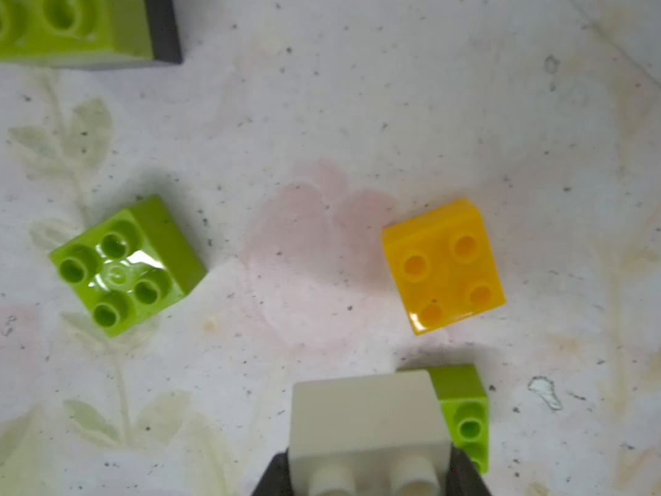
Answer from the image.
Is the white square studded brick at pixel column 366, row 422 nearer the camera than the yellow-orange brick at pixel column 442, row 264, or is it the reverse? Tell me briefly. The white square studded brick, by the look of it.
Tell me the distance from the viewpoint to the surface at column 535, row 10. Tell me briefly. I'd estimate 5 in.
At what distance from the camera does the loose green bricks at pixel column 466, row 419 appear? Tell me briefly. 5 in or so.
Along the viewing direction, how far away is the surface at column 622, row 122? Tell me briefly. Around 5 in.
Who is nearer to the camera, the surface at column 162, row 264 or the surface at column 211, row 304? Tell me briefly. The surface at column 162, row 264.
Using depth, how far is the yellow-orange brick at pixel column 442, row 264 from the white square studded brick at pixel column 366, row 422? Tell me briefly. Best guess: 2 in.
